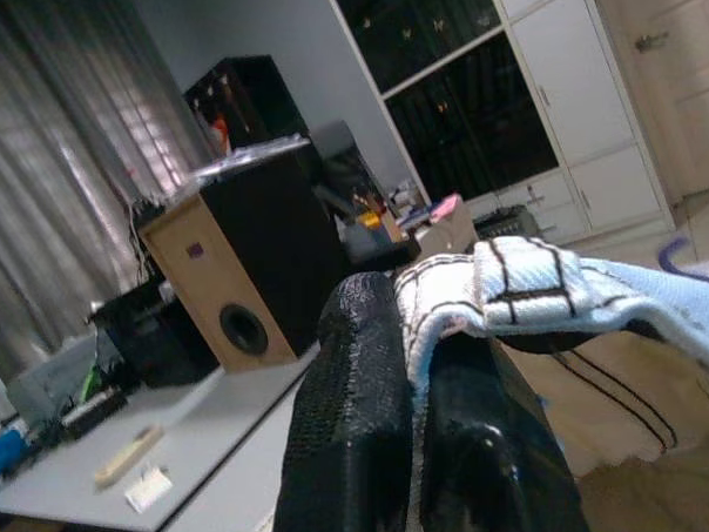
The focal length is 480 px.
Q: What's the depth to the striped cloth @ (546, 290)? Tell me briefly.
A: It's about 6.4 centimetres away.
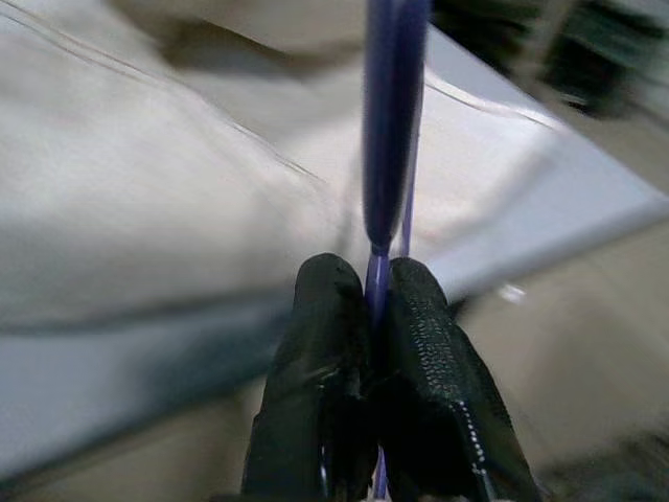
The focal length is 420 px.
Q: What's the depth to the surface at (338, 317)? Tell me briefly.
A: It's about 6.9 centimetres away.
